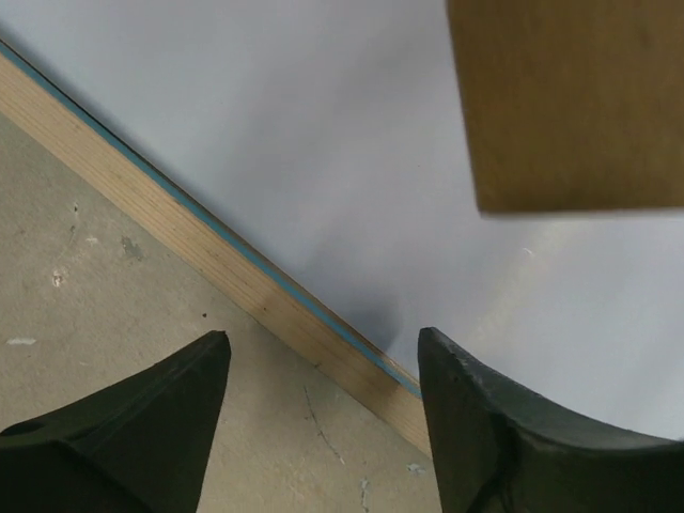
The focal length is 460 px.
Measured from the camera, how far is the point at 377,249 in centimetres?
16.8

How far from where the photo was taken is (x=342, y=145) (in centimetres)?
16.2

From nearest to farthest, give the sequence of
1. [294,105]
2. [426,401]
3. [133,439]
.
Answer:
[133,439] < [426,401] < [294,105]

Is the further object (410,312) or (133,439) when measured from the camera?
(410,312)

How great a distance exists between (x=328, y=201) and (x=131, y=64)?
0.08 m

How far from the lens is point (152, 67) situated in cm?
15.5

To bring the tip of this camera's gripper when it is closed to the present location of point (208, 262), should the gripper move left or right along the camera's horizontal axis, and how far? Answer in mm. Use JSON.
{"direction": "left", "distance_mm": 37}

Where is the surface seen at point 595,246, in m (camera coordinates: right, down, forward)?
(0.097, -0.004, 0.172)

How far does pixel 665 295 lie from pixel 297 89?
0.527ft

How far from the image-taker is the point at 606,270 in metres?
0.17

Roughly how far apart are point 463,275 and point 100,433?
13.2 centimetres

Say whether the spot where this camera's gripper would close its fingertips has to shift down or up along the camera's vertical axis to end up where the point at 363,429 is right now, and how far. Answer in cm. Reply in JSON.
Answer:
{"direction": "down", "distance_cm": 4.1}

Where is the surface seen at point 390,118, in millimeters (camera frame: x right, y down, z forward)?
(17, -49, 162)

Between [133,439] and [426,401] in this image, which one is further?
[426,401]

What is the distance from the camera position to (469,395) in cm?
9.3

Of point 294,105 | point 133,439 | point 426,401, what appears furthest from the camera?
point 294,105

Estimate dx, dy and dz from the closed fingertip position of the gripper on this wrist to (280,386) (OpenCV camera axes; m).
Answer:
(-0.017, 0.023, 0.025)

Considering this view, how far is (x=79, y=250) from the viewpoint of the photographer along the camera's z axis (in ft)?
0.53

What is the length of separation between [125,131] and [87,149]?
2.0 cm

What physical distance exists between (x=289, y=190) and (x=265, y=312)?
44 mm

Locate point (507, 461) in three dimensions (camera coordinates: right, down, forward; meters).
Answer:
(0.026, 0.032, 0.072)

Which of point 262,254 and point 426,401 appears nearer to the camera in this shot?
point 426,401

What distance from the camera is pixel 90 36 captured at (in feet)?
0.50

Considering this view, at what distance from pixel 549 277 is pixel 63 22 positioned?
7.55 inches

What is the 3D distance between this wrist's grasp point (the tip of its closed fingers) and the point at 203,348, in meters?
0.04

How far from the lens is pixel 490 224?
169mm

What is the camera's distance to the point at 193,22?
0.504ft
